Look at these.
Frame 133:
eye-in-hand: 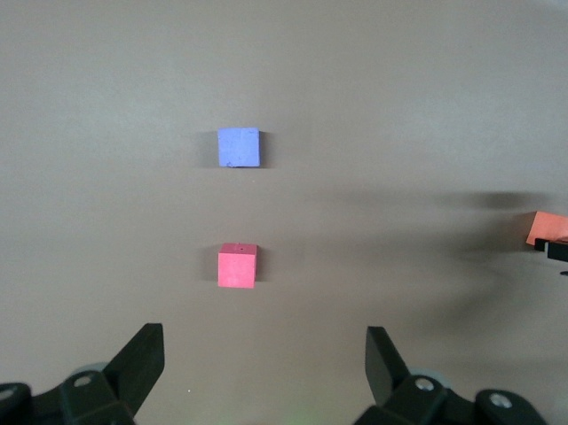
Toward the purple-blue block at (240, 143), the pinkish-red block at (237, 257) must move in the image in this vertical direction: up.
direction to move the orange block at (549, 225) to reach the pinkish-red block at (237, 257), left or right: left
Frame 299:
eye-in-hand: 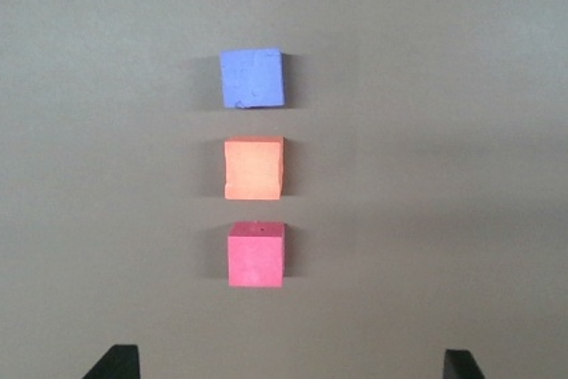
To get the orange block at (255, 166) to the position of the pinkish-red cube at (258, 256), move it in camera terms 0.1 cm right, 9.8 cm down and 1.3 cm forward.
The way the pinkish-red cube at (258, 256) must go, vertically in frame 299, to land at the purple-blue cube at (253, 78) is up.
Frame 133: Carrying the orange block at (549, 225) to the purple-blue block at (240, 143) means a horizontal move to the left in the frame.
